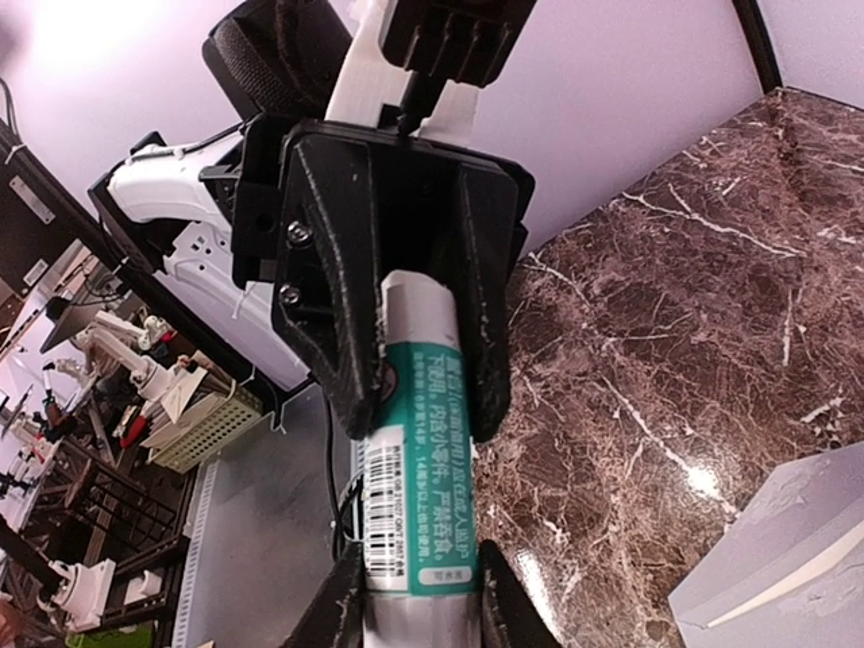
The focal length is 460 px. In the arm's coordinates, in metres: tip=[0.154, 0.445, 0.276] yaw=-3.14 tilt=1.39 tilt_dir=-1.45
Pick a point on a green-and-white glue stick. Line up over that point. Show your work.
Green-and-white glue stick: at (417, 473)
Spot straight below the gripper: (421, 559)
Offset right in the image ≈ 0.013 m
Offset up in the image ≈ 0.008 m
Image right, in the arm's axes = (cos(yaw), sin(yaw)) = (cos(-3.14), sin(-3.14)) = (-1.000, -0.002)
Image up, in the arm's axes = (-sin(yaw), cos(yaw)) = (0.002, -1.000)
Move = offset right × image right + offset up × image up = 0.013 × (-1.000, -0.002) + 0.008 × (0.002, -1.000) = (-0.013, -0.008) m
New position = tip + move = (0.154, 0.445) + (-0.013, -0.008) = (0.141, 0.437) m
Length of the move = √((-0.013)² + (-0.008)²) = 0.015 m
Already lined up (within 0.02 m)? 0.015 < 0.02, so yes
